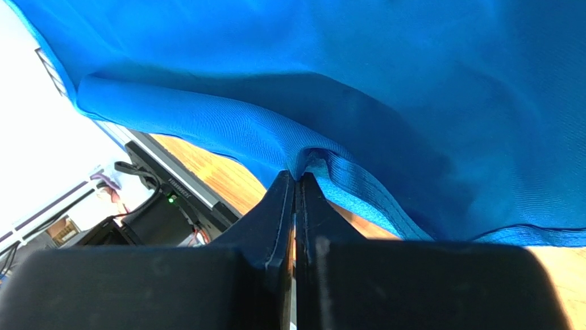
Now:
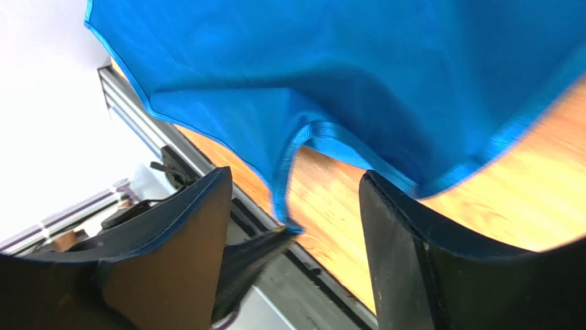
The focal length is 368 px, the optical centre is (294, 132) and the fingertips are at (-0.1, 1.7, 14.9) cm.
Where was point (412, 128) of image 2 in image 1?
[440, 173]
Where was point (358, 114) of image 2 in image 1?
[355, 143]
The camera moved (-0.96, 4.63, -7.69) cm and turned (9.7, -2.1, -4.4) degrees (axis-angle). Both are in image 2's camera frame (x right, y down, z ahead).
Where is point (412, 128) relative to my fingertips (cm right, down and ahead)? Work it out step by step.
Match in image 1: (440, 173)
Lens distortion: small
With the camera's turn undone = (440, 173) rotated by (-9.7, 2.1, 4.4) degrees = (455, 251)
Shift in y = 251 − 128 = 123 px
Pixels from centre = 251 − 132 = 119 px
Depth = (focal length × move down − pixels from centre × move ahead) / shift = (368 × 4.63 − 119 × (-7.69)) / 123 = (1703.84 − (-915.11)) / 123 = 2618.95 / 123 = 21.3 cm
Right of the camera = (x − centre x) × depth / focal length = (412 − 294) × 21.3 / 368 = 6.8 cm
Down from the camera = (y − centre y) × depth / focal length = (128 − 132) × 21.3 / 368 = -0.2 cm
From the fingertips = (right, down, depth) − fingertips = (6.8, -0.2, 21.3) − (-0.1, 1.7, 14.9) = (6.9, -1.9, 6.4) cm
Would the fingertips close on that exact spot? no
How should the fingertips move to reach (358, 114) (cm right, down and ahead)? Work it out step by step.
Match in image 1: (355, 143)
Lens distortion: small
With the camera's turn undone = (355, 143) rotated by (-9.7, 2.1, 4.4) degrees = (367, 212)
Shift in y = 212 − 114 = 98 px
Pixels from centre = 212 − 132 = 80 px
Depth = (focal length × move down − pixels from centre × move ahead) / shift = (368 × 4.63 − 80 × (-7.69)) / 98 = (1703.84 − (-615.2)) / 98 = 2319.04 / 98 = 23.7 cm
Right of the camera = (x − centre x) × depth / focal length = (358 − 294) × 23.7 / 368 = 4.1 cm
Down from the camera = (y − centre y) × depth / focal length = (114 − 132) × 23.7 / 368 = -1.2 cm
From the fingertips = (right, down, depth) − fingertips = (4.1, -1.2, 23.7) − (-0.1, 1.7, 14.9) = (4.2, -2.9, 8.8) cm
Would the fingertips close on that exact spot? no
